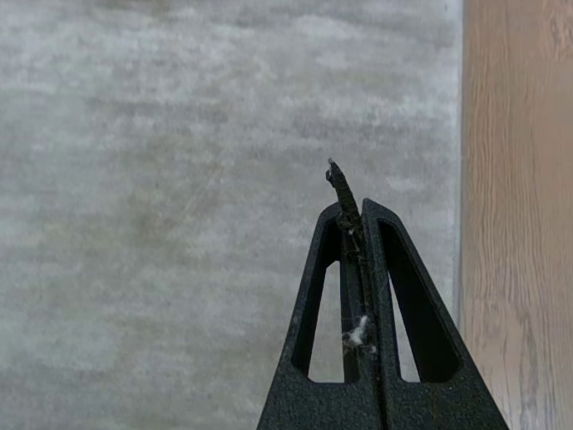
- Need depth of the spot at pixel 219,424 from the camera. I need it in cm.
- 73.5 centimetres.
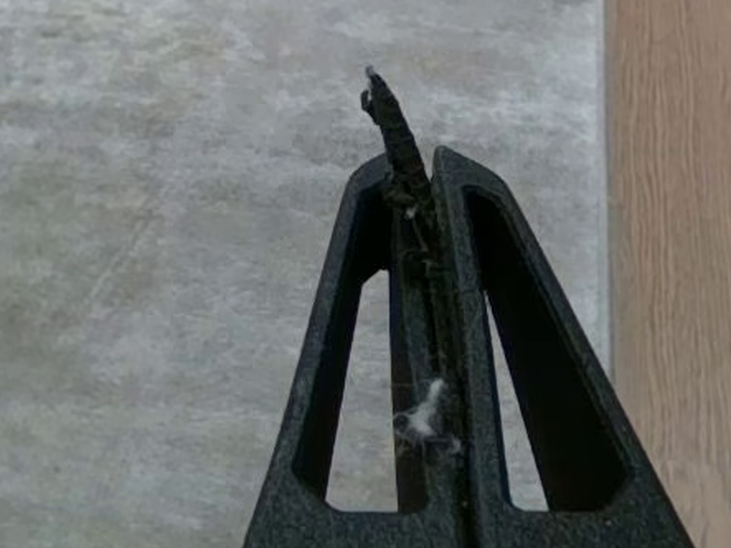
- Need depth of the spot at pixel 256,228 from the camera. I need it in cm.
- 104.7 centimetres.
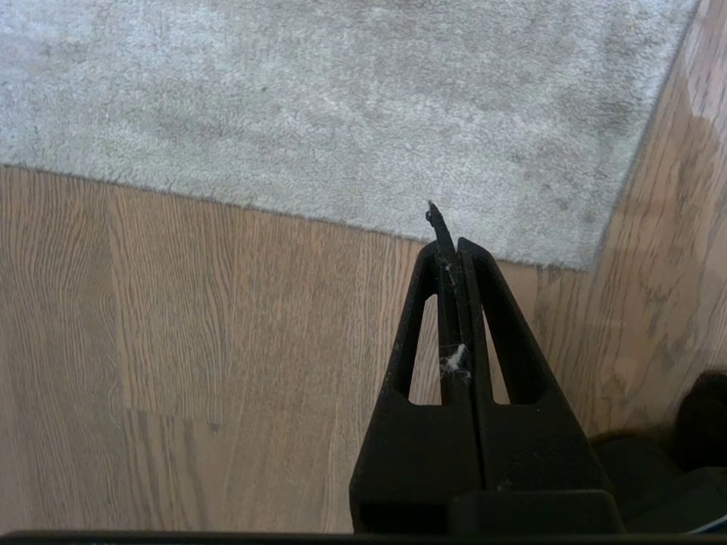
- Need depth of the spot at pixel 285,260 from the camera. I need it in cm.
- 51.6 centimetres.
